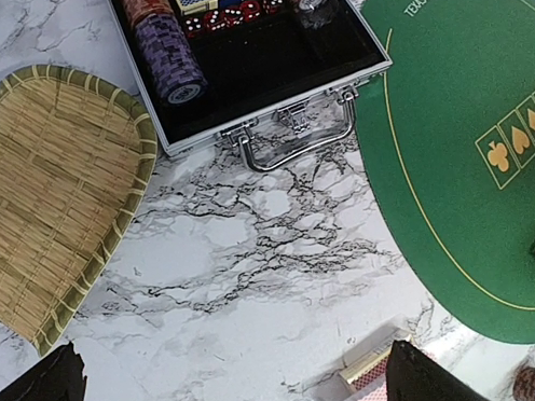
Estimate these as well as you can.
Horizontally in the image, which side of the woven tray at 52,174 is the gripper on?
right

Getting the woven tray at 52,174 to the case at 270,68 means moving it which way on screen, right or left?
right

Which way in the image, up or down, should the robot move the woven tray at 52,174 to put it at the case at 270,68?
up

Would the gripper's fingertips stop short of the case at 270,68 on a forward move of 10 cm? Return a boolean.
true

